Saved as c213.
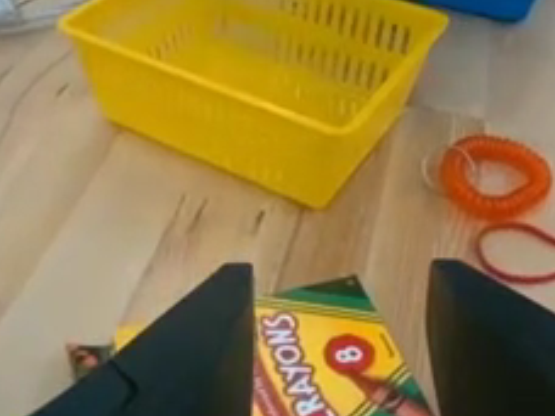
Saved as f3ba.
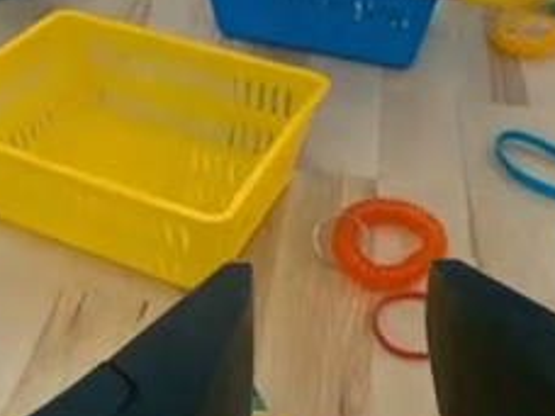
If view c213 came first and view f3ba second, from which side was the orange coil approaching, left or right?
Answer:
Right
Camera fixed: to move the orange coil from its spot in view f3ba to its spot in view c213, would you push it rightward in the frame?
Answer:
Yes
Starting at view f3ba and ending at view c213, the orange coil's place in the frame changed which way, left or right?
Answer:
Right
